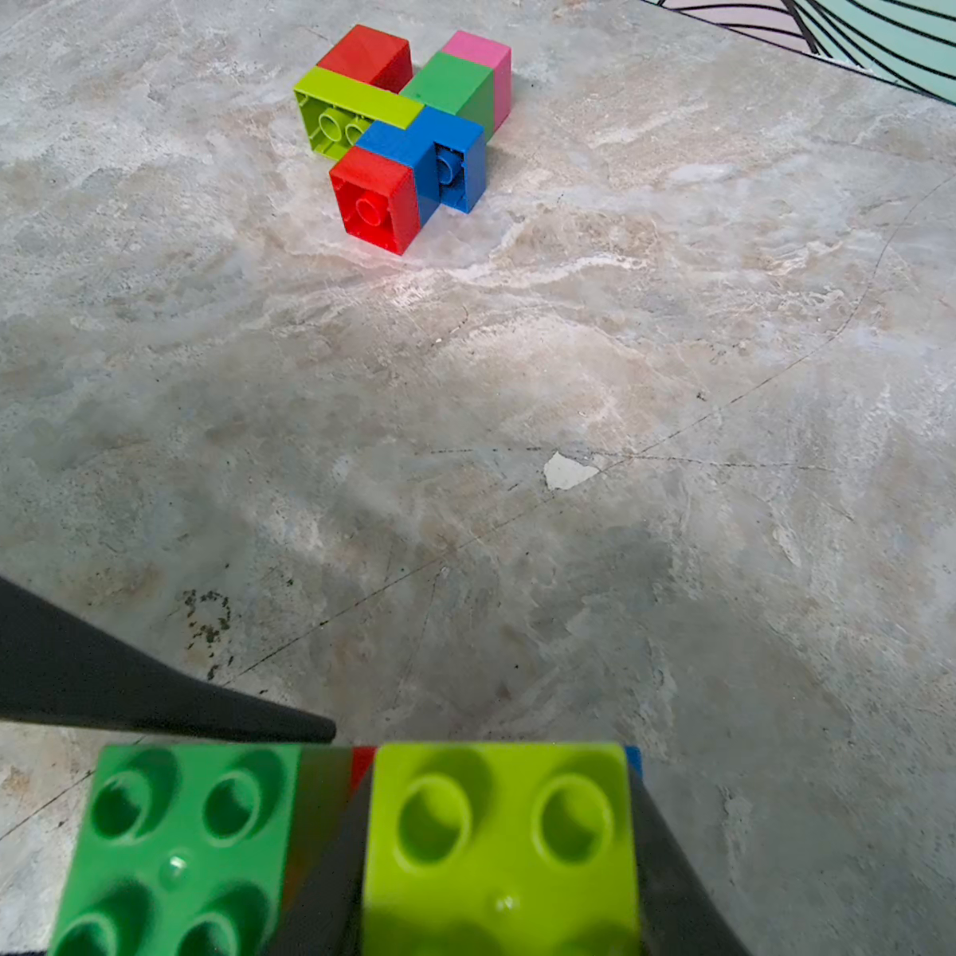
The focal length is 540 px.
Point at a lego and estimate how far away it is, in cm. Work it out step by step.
Position in the image: (498, 867)
Opposite edges: (367, 850), (632, 850)
Apparent size = 632 - 367 = 265 px
True size ~ 3.0 cm
Depth = focal length * true size / apparent size = 540 * 3.0 / 265 = 6.1 cm
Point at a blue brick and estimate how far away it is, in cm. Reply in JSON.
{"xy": [407, 147], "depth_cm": 24.5}
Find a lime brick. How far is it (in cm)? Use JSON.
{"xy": [343, 104], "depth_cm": 25.9}
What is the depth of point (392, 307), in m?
0.249
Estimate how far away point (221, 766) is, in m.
0.080
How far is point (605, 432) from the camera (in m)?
0.223
